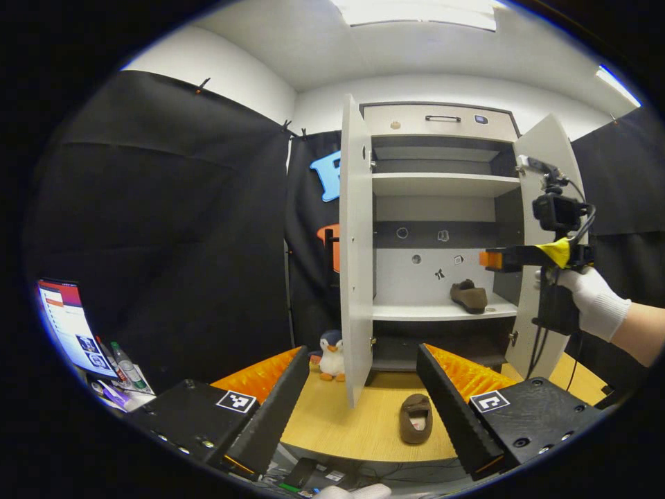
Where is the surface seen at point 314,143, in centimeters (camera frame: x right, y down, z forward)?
(-14.1, -75.3, 124.6)

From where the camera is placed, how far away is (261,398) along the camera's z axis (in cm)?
8.4

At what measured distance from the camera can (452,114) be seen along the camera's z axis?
20.07 inches

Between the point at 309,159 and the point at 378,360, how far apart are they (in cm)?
124.9

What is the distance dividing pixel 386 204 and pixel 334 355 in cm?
69.5

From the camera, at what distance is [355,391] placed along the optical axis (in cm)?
37.9

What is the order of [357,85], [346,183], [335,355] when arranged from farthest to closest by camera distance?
[357,85] → [335,355] → [346,183]

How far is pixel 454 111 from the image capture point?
0.507m

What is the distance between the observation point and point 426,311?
0.604 m

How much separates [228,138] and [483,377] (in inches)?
44.18

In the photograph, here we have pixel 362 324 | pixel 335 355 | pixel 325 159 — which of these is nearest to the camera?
pixel 362 324

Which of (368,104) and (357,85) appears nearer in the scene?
(368,104)

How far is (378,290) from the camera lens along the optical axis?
85.6 centimetres

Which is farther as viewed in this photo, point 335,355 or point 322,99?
point 322,99

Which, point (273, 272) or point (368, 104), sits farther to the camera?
point (273, 272)

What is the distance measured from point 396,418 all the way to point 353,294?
0.469 meters

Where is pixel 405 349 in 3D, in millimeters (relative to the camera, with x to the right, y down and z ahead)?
(242, 401, 671)

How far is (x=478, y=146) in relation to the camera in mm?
547

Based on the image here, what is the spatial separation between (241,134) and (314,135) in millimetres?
526

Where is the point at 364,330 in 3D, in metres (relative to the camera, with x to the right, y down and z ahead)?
(0.070, 0.217, 0.482)

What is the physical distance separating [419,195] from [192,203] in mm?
891

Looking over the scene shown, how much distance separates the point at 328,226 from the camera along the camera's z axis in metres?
1.214

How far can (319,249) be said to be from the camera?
1225 millimetres
